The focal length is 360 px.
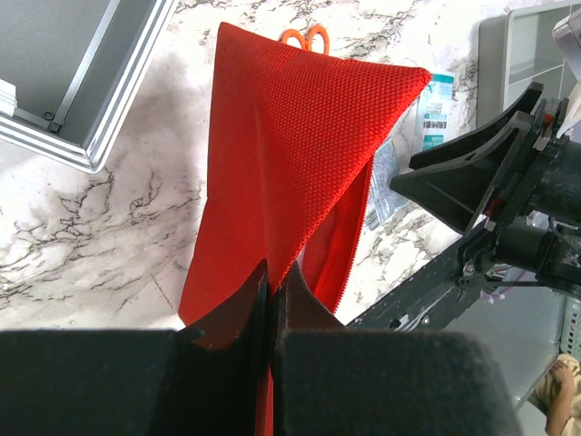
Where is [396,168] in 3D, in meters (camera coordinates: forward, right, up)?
(0.356, 0.103, 0.054)

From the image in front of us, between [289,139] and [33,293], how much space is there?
0.596 ft

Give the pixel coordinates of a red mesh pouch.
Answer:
[290, 154]

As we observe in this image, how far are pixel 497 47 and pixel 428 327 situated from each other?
34.3 centimetres

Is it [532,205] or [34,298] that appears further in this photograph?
[532,205]

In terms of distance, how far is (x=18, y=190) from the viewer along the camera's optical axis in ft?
0.602

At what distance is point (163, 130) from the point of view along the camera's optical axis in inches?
8.60

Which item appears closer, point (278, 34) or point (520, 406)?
point (278, 34)

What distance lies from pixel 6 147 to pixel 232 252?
0.412ft

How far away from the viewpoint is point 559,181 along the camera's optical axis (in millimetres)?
250

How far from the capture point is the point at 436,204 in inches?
12.13

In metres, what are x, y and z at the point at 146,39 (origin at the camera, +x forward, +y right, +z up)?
(0.096, -0.040, 0.050)

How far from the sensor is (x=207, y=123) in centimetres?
23.4

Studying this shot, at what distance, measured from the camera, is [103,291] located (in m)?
0.221

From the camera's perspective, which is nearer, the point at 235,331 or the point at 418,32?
the point at 235,331

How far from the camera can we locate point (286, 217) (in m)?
0.109

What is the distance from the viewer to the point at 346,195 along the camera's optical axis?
0.531ft

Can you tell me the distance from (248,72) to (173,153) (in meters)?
0.102
